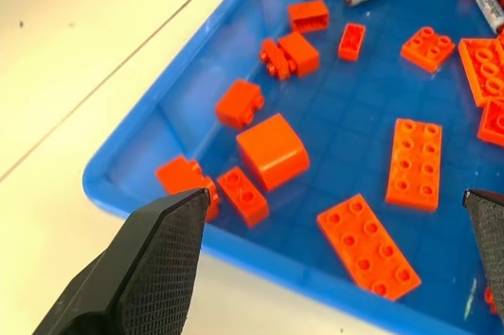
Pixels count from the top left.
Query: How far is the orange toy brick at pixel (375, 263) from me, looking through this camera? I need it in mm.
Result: Roughly 201 mm.
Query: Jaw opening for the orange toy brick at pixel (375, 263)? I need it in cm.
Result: Roughly 3.1 cm.
